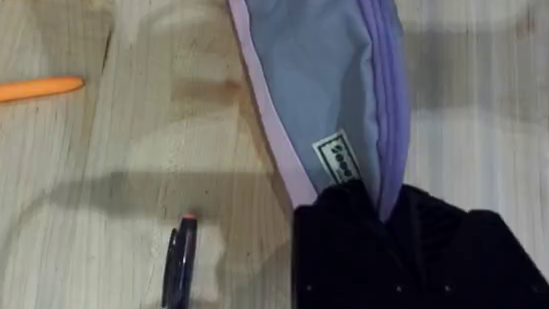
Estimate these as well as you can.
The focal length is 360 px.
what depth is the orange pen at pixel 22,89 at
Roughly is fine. 23 cm
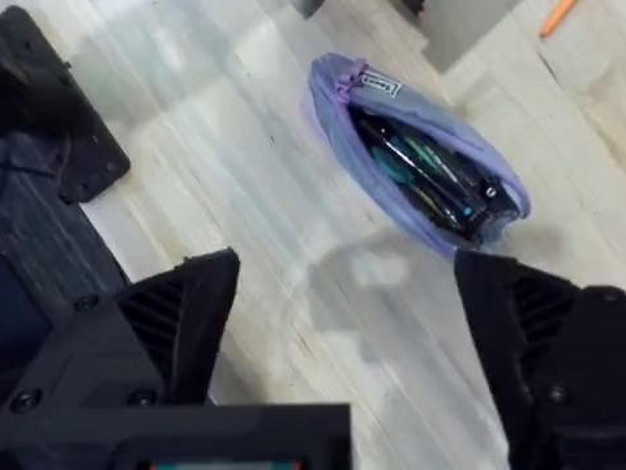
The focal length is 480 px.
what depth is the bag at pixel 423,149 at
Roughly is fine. 41 cm
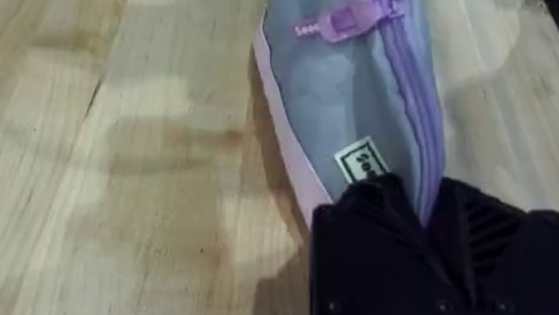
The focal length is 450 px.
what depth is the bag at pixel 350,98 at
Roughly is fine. 21 cm
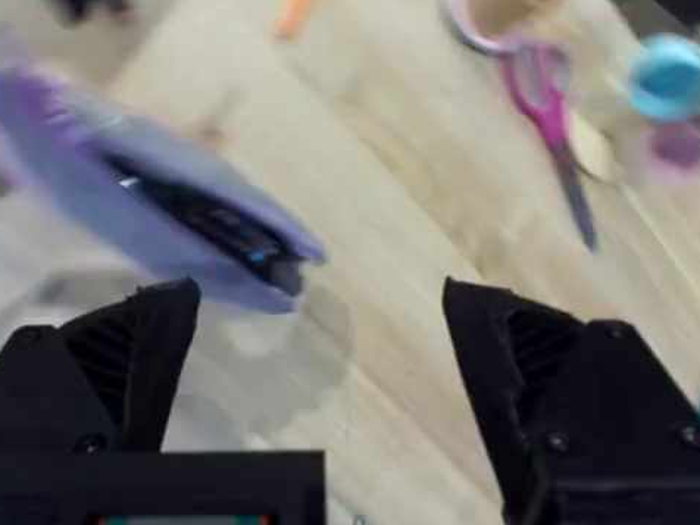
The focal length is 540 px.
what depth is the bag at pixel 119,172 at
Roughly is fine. 28 cm
